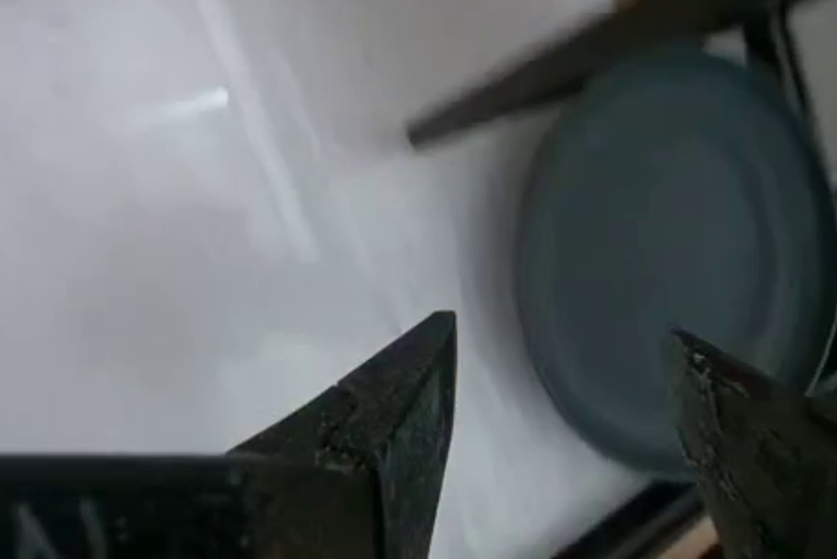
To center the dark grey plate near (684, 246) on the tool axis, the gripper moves 8.4 centimeters to the right and 5.5 centimeters down.
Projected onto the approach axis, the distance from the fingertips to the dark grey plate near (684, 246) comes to 17.6 centimeters.
